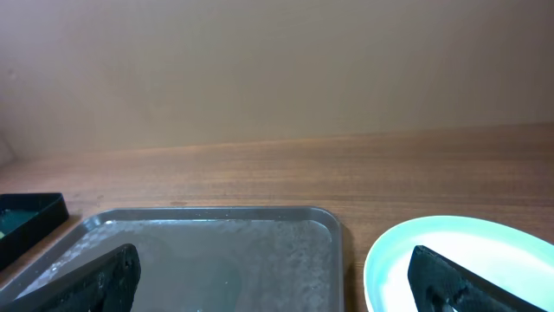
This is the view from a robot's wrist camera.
[INFO] Own-frame vertical gripper shift toward the grey tray @ [237, 259]: Down.
[INFO] the grey tray @ [237, 259] along-axis offset from the fingertips: 7.0 inches.
[INFO] the grey tray @ [237, 259] lateral side relative to the gripper: Left.
